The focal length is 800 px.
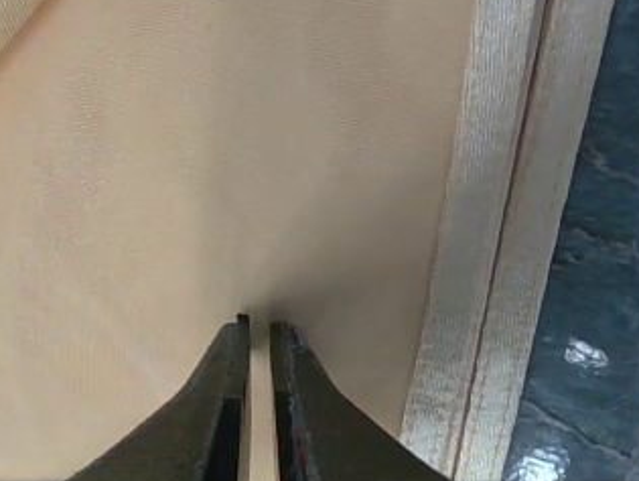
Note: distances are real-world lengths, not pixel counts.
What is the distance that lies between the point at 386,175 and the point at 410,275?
0.059 feet

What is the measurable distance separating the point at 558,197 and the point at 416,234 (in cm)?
2.3

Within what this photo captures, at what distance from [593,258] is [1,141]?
110mm

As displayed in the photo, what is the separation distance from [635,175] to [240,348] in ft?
0.220

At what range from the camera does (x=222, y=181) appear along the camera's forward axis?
13.9cm

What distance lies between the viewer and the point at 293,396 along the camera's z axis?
0.112 m

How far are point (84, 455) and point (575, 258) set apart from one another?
0.263 ft

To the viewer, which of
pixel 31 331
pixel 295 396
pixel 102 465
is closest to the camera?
pixel 102 465

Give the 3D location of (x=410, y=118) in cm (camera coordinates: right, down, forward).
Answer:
(1.4, -1.9, 12.3)

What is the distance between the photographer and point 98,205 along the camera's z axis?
0.150m

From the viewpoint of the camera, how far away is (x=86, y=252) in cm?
15.6

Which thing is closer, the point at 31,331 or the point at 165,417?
the point at 165,417

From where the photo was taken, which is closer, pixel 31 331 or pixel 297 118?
pixel 297 118

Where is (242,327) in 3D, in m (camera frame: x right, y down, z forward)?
(-0.014, 0.016, 0.144)

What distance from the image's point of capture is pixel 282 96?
128mm

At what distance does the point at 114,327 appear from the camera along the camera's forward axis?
0.532 feet

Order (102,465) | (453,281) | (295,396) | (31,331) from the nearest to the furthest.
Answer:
(102,465)
(295,396)
(453,281)
(31,331)

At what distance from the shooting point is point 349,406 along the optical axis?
10.6 cm

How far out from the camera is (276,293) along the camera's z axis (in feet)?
0.475

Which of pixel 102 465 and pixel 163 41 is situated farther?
pixel 163 41

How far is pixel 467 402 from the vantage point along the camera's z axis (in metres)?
0.143

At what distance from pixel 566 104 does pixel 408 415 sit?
63mm

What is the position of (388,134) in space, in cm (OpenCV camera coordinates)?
(1.1, -1.6, 12.5)
